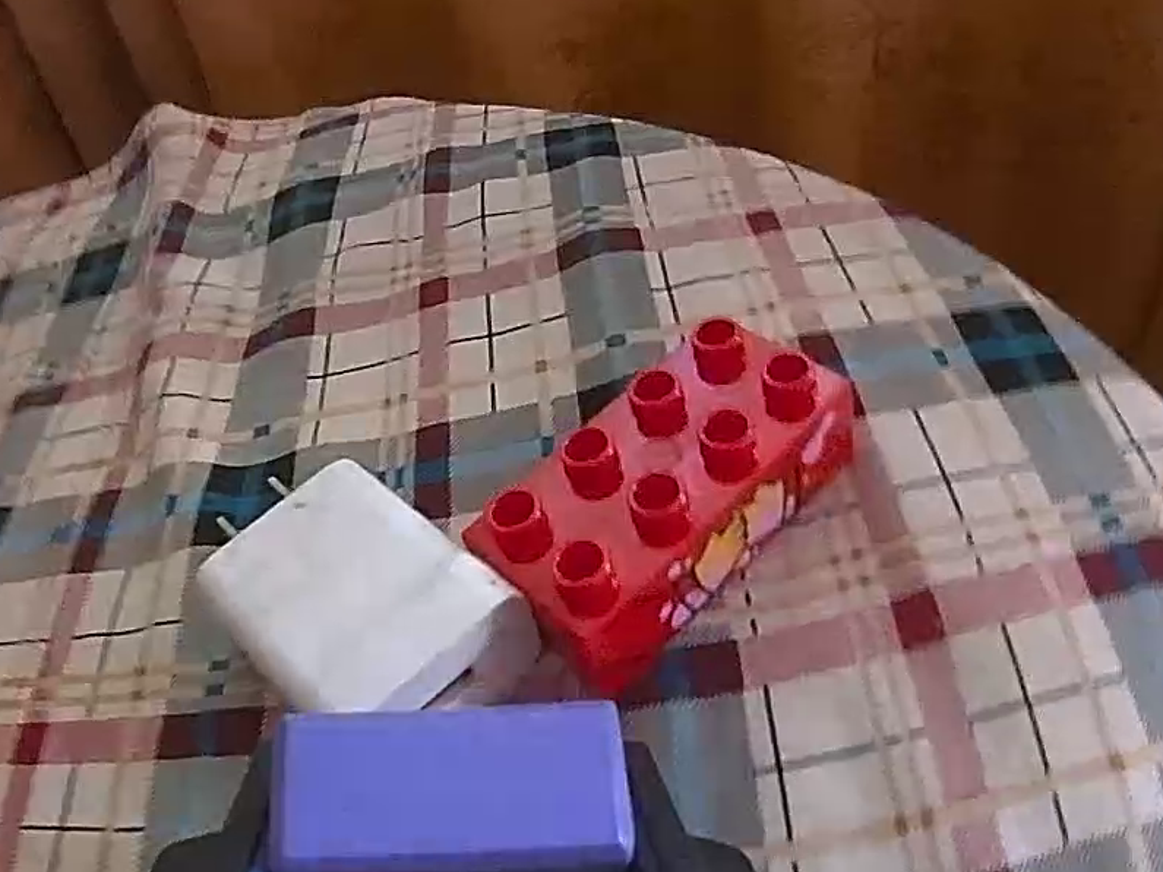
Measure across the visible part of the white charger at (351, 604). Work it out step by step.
True size ~ 3.6 cm
Edges: (265, 680), (438, 529)
Size in pixels = sqrt((438 - 265)**2 + (680 - 529)**2) = 230 px
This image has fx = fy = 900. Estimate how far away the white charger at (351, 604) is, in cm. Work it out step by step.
Distance from the camera = focal length * true size / size in pixels = 900 * 3.6 / 230 = 14.1 cm
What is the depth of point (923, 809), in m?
0.109
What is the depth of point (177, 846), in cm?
9.5
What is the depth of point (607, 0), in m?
0.355
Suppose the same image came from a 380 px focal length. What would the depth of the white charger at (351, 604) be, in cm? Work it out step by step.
Distance from the camera = focal length * true size / size in pixels = 380 * 3.6 / 230 = 5.9 cm
